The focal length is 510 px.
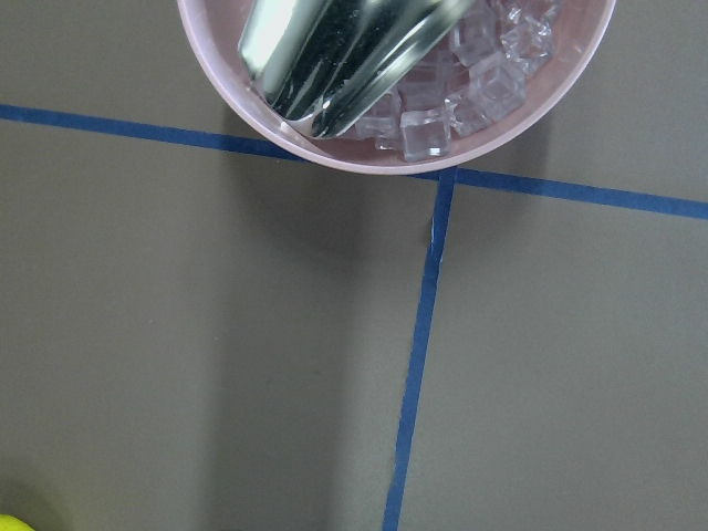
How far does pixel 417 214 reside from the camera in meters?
0.326

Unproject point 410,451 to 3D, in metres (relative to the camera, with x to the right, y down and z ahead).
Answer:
(0.036, 0.122, 0.333)

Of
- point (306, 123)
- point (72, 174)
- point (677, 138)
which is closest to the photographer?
point (306, 123)

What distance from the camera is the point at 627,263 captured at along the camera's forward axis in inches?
12.42

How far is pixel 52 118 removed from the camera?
1.137 ft

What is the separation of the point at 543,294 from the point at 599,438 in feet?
0.319

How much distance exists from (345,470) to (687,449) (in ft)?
0.705

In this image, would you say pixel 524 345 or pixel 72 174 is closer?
pixel 524 345

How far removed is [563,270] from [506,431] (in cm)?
10.9

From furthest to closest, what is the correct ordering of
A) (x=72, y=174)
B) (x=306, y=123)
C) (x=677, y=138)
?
(x=72, y=174) > (x=677, y=138) > (x=306, y=123)

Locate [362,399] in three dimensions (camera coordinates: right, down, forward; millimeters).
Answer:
(5, 89, 334)

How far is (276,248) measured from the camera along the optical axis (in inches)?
13.21

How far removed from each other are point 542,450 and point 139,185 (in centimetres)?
31.5

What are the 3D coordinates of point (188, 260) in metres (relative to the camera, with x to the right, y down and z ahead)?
(-0.111, -0.002, 0.342)

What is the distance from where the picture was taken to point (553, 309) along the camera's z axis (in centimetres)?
32.1

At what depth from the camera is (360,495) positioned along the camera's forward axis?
1.104 feet

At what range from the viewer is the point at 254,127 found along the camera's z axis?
0.238 metres

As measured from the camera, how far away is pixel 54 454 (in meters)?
0.356

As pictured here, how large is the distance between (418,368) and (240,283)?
0.129m

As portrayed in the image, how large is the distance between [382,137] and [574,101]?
0.131 meters

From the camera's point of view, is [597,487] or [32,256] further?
[32,256]

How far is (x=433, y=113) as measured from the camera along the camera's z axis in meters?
0.276
